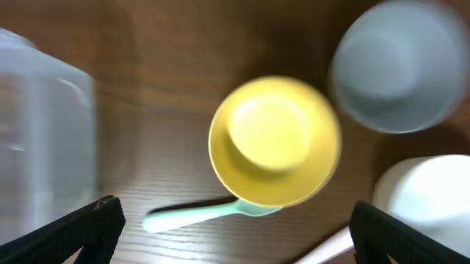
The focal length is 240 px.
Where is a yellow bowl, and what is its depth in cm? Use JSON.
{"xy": [275, 135], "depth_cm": 25.7}
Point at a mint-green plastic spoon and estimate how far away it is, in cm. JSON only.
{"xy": [162, 221], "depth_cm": 25.6}
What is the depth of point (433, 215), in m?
0.27
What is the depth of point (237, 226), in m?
0.27
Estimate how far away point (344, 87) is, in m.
0.26
